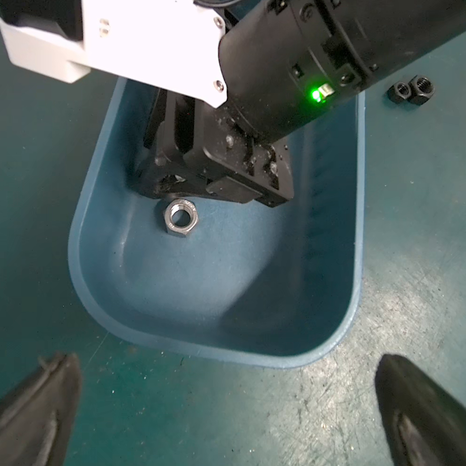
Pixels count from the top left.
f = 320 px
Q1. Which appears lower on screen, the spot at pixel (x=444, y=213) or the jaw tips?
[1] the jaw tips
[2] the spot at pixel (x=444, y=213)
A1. [1]

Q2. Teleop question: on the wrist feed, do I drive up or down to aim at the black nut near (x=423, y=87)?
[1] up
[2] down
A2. [1]

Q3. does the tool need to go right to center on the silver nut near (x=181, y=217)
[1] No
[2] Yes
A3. [1]

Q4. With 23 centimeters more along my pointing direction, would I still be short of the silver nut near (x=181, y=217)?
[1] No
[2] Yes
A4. [1]

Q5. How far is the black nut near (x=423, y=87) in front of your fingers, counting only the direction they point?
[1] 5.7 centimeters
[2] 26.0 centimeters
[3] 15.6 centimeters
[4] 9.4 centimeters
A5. [2]

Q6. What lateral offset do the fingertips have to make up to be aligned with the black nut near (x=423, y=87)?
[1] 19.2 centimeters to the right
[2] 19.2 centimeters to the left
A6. [1]

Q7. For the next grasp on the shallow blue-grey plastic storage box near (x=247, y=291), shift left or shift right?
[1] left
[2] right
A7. [2]

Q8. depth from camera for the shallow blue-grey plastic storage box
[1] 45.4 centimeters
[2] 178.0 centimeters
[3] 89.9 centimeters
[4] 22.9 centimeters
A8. [4]

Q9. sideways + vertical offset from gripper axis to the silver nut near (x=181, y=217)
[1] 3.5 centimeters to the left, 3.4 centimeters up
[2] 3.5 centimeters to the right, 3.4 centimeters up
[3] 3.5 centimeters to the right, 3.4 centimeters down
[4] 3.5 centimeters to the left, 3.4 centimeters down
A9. [4]

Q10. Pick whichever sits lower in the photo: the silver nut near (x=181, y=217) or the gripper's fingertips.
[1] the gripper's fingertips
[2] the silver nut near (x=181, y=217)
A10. [1]

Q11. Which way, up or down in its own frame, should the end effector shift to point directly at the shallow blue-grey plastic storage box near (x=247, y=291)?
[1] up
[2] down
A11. [2]

